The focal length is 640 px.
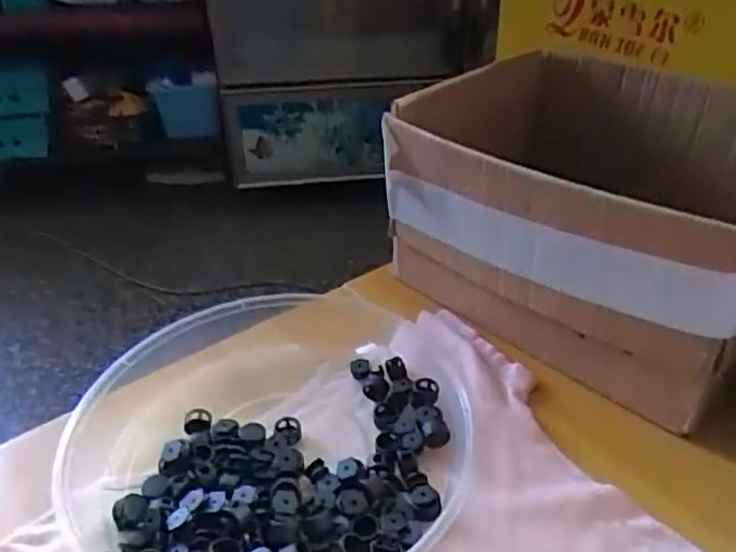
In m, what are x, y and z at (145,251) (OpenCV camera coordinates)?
(-0.530, -0.057, 1.561)

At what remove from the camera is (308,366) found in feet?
1.542

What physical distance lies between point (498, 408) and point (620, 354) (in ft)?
0.281

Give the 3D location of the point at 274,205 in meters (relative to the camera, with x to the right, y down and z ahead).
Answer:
(-0.233, -0.176, 1.630)

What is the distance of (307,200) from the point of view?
5.356 ft

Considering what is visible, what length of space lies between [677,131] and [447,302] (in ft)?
0.824

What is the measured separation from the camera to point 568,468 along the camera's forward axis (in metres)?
0.378

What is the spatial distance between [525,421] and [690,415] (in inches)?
3.94

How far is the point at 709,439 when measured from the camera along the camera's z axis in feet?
1.297

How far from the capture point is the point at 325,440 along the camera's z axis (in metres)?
0.411

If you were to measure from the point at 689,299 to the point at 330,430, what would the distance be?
23.6 centimetres

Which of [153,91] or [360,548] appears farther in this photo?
[153,91]

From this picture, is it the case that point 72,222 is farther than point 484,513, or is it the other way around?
point 72,222

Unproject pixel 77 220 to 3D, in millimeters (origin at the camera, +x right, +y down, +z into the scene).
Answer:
(-688, -130, 1561)

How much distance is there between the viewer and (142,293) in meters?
1.398

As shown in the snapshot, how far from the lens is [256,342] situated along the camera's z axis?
0.499 metres

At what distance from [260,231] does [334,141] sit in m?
0.287

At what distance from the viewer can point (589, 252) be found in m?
0.382

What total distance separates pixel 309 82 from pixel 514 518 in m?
1.258

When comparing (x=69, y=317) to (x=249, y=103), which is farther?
(x=249, y=103)

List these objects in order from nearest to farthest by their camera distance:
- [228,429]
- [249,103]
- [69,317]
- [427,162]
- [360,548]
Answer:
[360,548]
[228,429]
[427,162]
[69,317]
[249,103]

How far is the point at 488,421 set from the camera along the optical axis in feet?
1.357

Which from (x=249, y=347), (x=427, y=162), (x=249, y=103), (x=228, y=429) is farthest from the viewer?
(x=249, y=103)
